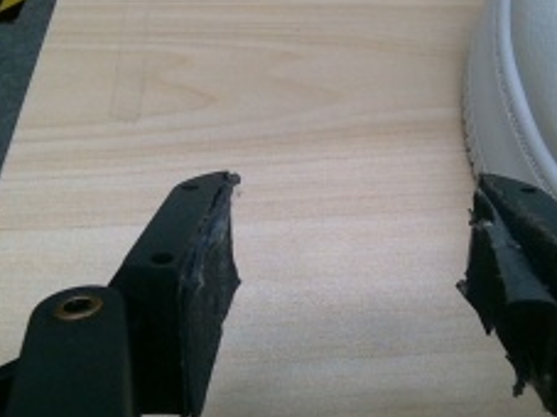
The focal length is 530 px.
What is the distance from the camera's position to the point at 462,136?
0.168 metres

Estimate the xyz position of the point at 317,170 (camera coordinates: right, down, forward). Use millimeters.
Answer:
(12, -11, 158)

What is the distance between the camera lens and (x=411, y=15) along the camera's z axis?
0.680ft

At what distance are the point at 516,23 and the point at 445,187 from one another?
51 mm

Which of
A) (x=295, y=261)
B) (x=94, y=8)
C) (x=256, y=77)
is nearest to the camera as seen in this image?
(x=295, y=261)

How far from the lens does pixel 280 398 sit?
119 mm

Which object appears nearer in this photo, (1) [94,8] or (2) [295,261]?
(2) [295,261]

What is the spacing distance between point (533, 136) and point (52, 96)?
0.145 m

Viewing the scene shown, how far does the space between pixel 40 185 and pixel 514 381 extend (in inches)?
5.26

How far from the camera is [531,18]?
0.461 ft

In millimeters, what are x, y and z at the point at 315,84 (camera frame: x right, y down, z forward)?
(13, -43, 181)

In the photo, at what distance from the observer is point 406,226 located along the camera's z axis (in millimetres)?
146

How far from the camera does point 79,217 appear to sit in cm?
14.7

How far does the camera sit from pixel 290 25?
20.0 cm

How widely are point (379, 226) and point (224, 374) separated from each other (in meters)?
0.057

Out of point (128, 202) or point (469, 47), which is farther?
point (469, 47)

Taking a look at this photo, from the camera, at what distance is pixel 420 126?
0.170 m

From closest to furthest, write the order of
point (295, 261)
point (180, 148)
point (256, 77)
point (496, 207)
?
point (496, 207), point (295, 261), point (180, 148), point (256, 77)

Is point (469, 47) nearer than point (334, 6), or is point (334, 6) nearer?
point (469, 47)

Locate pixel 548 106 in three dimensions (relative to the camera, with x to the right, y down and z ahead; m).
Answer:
(0.066, -0.025, 0.126)

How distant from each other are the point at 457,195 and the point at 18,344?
121 millimetres

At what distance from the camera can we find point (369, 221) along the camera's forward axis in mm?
147

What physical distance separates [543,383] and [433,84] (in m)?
0.129
